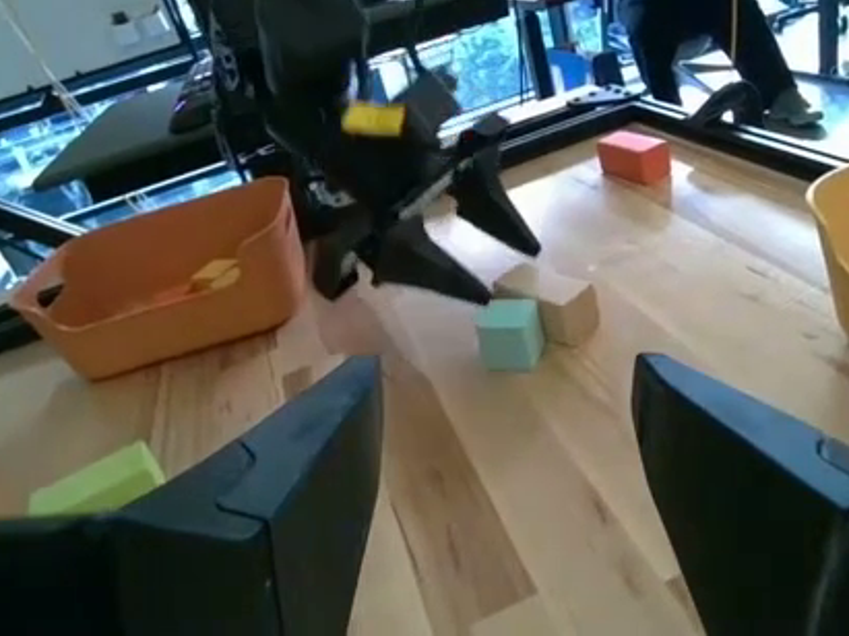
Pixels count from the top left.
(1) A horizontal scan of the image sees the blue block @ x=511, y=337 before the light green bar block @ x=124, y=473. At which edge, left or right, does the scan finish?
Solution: left
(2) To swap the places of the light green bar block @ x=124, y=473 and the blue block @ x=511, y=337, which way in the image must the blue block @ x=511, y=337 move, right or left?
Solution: left
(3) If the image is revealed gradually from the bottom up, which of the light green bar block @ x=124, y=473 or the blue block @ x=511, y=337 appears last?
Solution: the blue block
